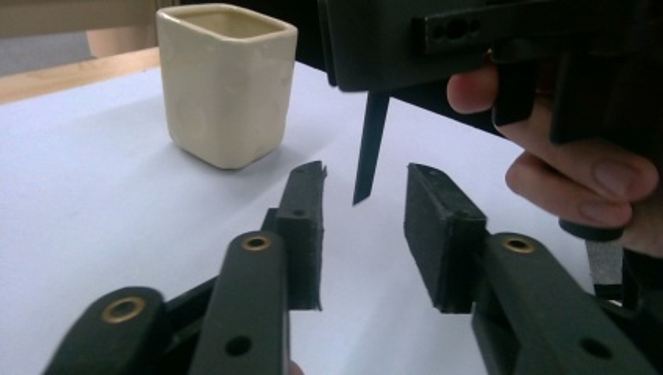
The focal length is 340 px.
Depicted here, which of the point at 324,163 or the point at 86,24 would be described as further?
the point at 86,24

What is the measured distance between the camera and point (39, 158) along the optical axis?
0.828ft

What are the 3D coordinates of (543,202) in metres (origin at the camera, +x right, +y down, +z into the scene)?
(0.092, 0.006, 0.146)

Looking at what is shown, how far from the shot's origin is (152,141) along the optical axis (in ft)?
0.968

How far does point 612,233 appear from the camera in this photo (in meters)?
0.141

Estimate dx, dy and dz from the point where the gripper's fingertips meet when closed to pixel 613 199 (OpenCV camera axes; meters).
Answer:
(0.094, 0.002, 0.013)

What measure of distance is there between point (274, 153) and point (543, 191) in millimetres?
228

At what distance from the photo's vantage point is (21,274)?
182 mm

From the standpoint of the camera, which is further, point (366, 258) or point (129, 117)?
point (129, 117)

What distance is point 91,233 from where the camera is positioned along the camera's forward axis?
21.1 centimetres

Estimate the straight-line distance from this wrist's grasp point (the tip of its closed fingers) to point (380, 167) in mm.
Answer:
227

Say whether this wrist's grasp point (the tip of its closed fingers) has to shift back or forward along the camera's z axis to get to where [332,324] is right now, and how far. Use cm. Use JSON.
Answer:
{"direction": "forward", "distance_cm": 8.4}

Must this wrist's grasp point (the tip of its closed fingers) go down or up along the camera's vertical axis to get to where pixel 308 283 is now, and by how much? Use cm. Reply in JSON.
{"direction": "down", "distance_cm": 2.1}

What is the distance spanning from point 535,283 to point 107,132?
1.101 ft

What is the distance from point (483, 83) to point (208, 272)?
0.179 m

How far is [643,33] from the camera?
0.097m

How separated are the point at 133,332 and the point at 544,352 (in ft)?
0.207

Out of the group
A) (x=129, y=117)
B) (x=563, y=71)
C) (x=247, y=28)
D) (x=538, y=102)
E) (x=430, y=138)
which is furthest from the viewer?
(x=430, y=138)

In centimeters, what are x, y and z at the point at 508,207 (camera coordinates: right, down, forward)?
(16.9, 1.8, 32.2)

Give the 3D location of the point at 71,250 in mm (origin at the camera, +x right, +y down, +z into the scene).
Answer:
(-154, 37, 199)

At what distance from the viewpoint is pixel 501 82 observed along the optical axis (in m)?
0.129

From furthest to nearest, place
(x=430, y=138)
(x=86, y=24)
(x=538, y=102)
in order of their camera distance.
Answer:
(x=86, y=24)
(x=430, y=138)
(x=538, y=102)

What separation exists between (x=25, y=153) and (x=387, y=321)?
288 mm

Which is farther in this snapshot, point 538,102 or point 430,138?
point 430,138

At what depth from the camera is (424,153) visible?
1.217ft

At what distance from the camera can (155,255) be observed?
0.207m

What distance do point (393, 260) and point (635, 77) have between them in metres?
0.167
